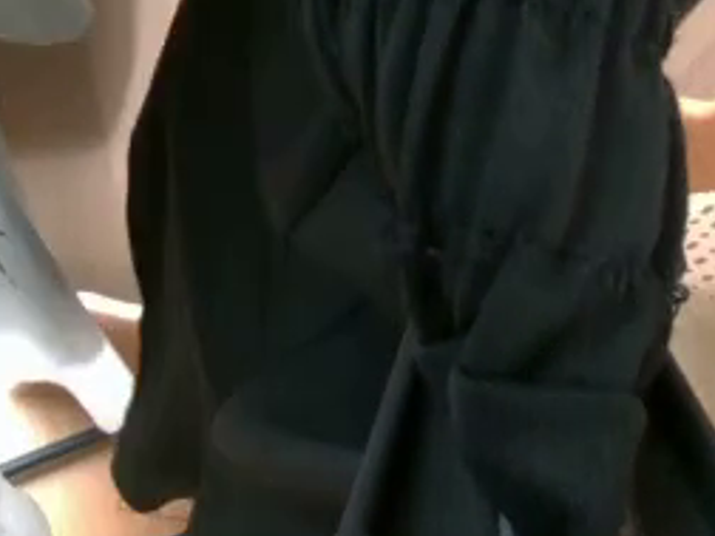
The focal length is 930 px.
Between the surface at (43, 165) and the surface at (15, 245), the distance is 226 millimeters.
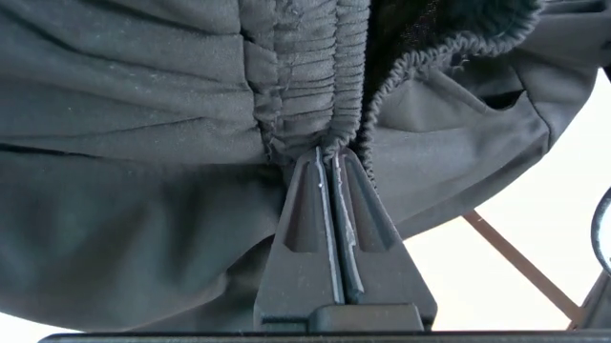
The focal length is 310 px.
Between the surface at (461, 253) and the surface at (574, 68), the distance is 1334 millimeters.
